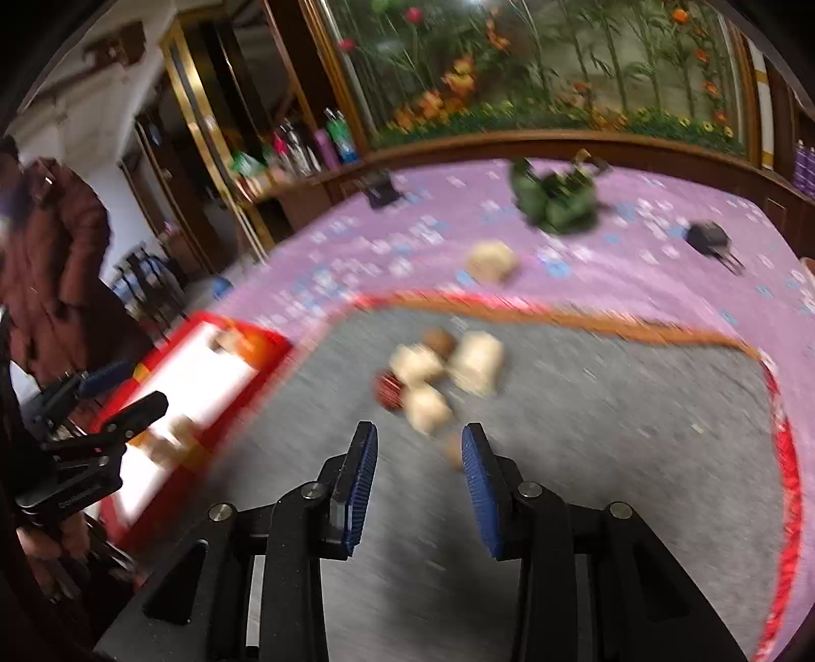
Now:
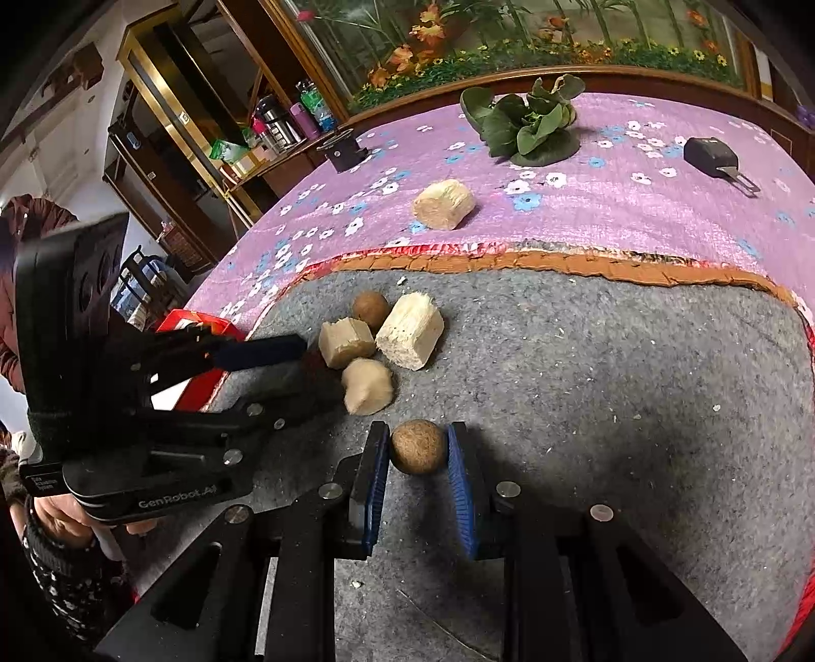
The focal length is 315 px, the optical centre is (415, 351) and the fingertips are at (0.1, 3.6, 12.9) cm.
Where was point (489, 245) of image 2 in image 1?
[534, 304]
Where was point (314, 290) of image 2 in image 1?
[369, 318]
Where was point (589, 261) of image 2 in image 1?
[607, 322]
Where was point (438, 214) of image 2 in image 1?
[489, 272]
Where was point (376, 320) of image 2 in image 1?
[445, 352]
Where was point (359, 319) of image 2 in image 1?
[431, 349]
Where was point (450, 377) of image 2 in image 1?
[509, 403]
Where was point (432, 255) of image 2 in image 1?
[487, 306]
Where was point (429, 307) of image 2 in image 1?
[499, 346]
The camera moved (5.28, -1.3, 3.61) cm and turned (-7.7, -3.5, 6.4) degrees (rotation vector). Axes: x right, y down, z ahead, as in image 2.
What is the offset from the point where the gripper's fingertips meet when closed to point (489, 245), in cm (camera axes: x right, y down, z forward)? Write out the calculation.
Match in image 1: (534, 304)
Lens distortion: small
Corrected for the turn = (534, 304) rotated by (7.7, 3.5, -6.4) degrees = (552, 243)
Parallax in x = 552 − 489 = 63 px
Pixels from centre = 552 − 415 = 137 px
Depth = (focal length × move right − pixels from centre × move ahead) / parallax = (315 × 5.28 − 137 × 3.61) / 63 = (1663.2 − 494.57) / 63 = 1168.63 / 63 = 18.5 cm
Right of the camera ≈ 4.6 cm
Down from the camera ≈ -6.6 cm
Offset = (right, down, depth) − fingertips = (4.6, -6.6, 18.5) − (0.1, 3.6, 12.9) = (4.5, -10.2, 5.6) cm
Between the fingers? no
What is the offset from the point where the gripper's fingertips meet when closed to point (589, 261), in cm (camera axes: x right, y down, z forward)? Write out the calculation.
Match in image 1: (607, 322)
Lens distortion: too large to triangulate
Depth ≈ 14.2 cm
Right of the camera ≈ 9.1 cm
Down from the camera ≈ -4.7 cm
Offset = (right, down, depth) − fingertips = (9.1, -4.7, 14.2) − (0.1, 3.6, 12.9) = (9.0, -8.3, 1.3) cm
Between the fingers? no
